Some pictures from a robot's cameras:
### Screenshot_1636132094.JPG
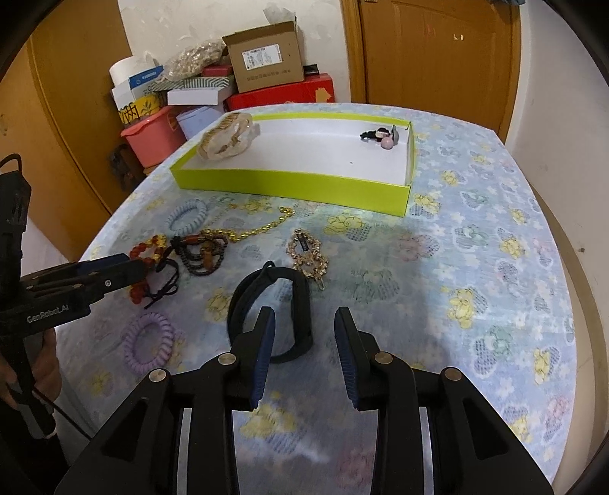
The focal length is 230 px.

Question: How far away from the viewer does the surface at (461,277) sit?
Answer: 146 millimeters.

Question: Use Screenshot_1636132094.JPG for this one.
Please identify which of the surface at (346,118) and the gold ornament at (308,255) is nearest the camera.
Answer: The gold ornament at (308,255).

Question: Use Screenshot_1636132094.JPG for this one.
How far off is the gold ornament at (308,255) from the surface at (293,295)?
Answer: 43 millimeters.

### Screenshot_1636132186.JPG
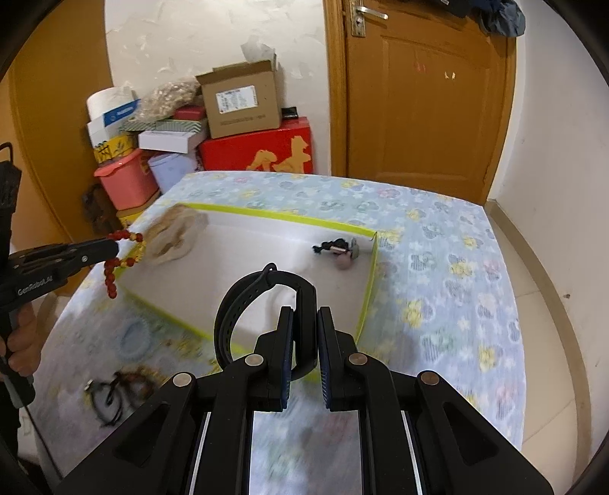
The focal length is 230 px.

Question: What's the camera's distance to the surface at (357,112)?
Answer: 768 millimeters.

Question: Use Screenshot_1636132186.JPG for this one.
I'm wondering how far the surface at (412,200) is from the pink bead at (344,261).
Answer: 178 millimeters.

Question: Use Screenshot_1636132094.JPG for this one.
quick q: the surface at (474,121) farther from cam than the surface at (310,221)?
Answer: Yes.

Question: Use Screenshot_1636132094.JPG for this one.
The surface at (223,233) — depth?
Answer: 205 millimeters.

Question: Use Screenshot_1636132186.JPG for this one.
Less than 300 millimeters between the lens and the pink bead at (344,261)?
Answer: Yes.

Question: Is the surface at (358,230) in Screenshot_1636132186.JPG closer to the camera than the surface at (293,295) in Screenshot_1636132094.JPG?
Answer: No.

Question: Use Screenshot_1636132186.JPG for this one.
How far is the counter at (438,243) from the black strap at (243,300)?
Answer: 244 millimeters.

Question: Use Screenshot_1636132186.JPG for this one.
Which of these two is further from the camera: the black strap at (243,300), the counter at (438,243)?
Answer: The counter.

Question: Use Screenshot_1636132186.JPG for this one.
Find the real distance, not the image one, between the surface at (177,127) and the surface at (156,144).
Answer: 91 millimeters.

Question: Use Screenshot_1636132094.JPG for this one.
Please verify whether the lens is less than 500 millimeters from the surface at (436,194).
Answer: Yes.

